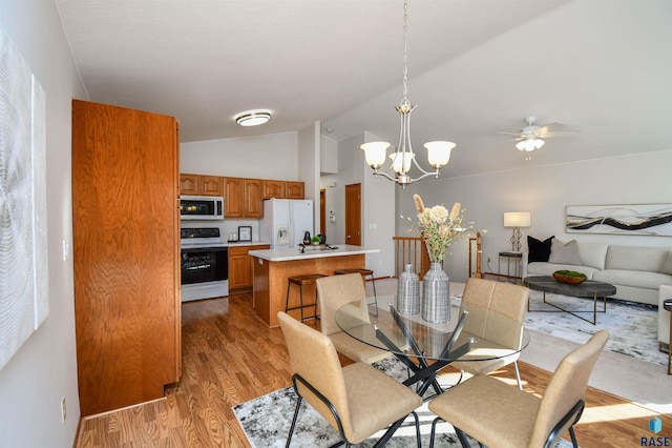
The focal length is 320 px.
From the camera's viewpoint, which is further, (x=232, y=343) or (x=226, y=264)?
(x=226, y=264)

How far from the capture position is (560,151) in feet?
18.7

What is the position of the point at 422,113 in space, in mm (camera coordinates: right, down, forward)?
(1412, -1806, 5148)

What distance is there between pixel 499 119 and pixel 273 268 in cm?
404

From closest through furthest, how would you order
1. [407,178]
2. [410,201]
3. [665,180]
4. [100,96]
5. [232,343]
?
[407,178], [100,96], [232,343], [665,180], [410,201]

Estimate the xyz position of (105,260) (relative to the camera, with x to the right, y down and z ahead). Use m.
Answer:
(-1.53, 0.24, 2.10)

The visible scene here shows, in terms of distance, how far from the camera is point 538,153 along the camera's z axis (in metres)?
5.91

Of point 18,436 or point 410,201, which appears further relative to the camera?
point 410,201

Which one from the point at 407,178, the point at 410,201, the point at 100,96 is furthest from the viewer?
the point at 410,201

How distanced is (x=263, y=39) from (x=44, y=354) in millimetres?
2286

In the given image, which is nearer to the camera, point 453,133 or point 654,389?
point 654,389

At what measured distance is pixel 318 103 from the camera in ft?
14.9

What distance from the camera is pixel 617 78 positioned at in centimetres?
362

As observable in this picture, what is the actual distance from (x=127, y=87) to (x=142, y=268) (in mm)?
1611

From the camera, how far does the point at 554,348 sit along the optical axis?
319 centimetres

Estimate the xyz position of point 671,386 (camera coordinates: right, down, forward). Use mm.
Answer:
(2626, 1270, 2473)

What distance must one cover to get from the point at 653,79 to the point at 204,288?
254 inches

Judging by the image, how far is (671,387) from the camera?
246 centimetres

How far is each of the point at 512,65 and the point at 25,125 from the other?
4309mm

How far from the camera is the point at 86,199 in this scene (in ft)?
6.68

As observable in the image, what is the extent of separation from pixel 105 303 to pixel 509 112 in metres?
5.22

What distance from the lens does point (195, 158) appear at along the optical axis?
5535 mm

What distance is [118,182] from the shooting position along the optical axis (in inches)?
83.7
